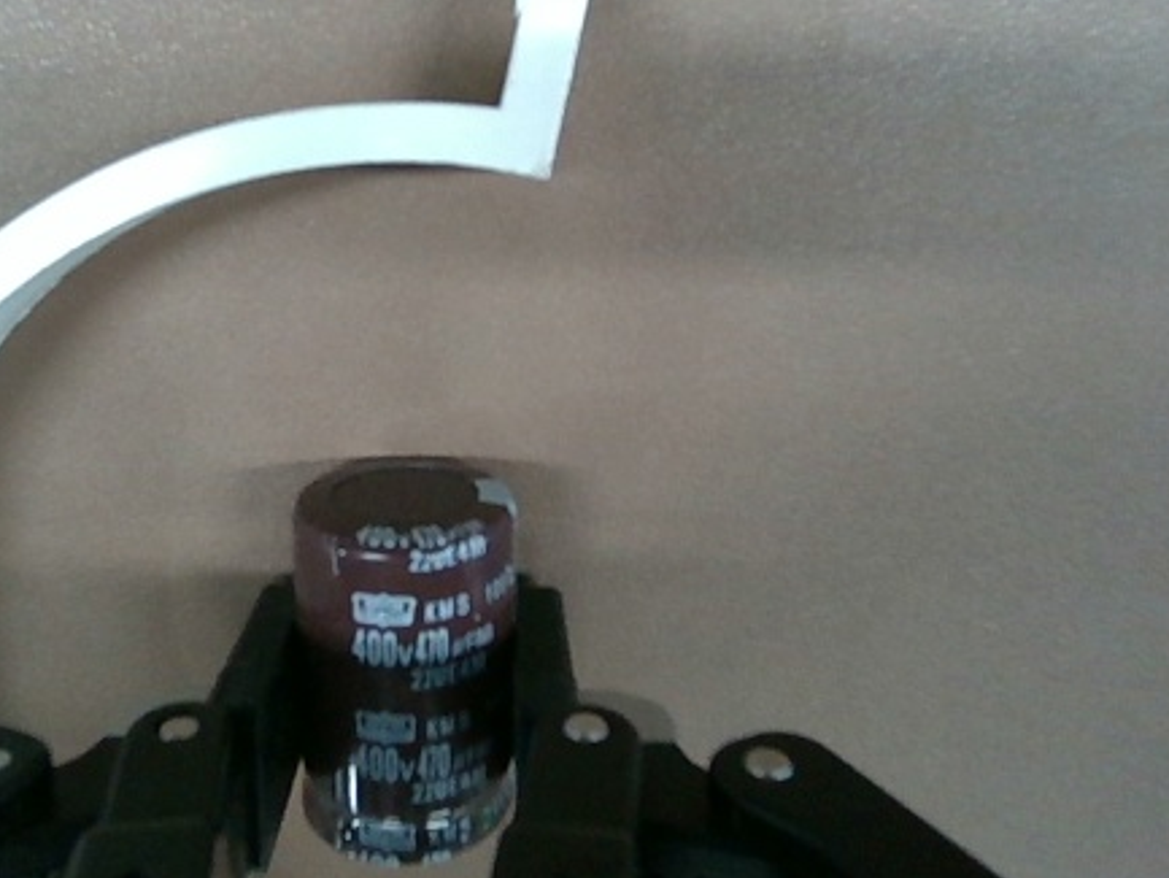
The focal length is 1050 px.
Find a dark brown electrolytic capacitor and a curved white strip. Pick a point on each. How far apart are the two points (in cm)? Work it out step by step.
Dark brown electrolytic capacitor: at (409, 644), depth ~ 13.1 cm
Curved white strip: at (139, 209), depth ~ 12.2 cm
Offset in the image plane ~ 6.2 cm
Depth offset = 13.1 - 12.2 = 0.9 cm
Total distance = sqrt(offset in the image plane**2 + depth offset**2) = sqrt(6.2**2 + 0.9**2) = 6.3 cm
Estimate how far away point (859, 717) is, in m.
0.165
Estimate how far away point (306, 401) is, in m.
0.152
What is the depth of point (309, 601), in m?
0.137
